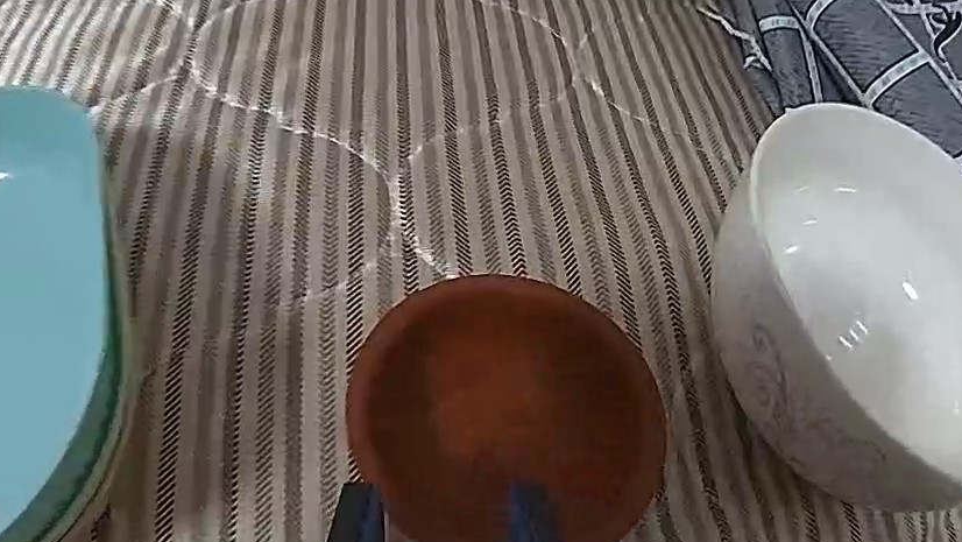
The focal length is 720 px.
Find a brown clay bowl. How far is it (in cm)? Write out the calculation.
Position in the image: (485, 385)
Opposite edges: (348, 429), (662, 407)
Span in pixels = sqrt((662 - 348)**2 + (429 - 407)**2) = 315 px
Actual span ~ 7.3 cm
Distance from the camera = focal length * actual span / span in pixels = 720 * 7.3 / 315 = 16.7 cm
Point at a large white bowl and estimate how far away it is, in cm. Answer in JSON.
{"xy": [885, 321], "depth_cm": 20.3}
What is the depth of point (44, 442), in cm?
15.5
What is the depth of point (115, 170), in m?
0.21
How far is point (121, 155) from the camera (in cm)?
21.2
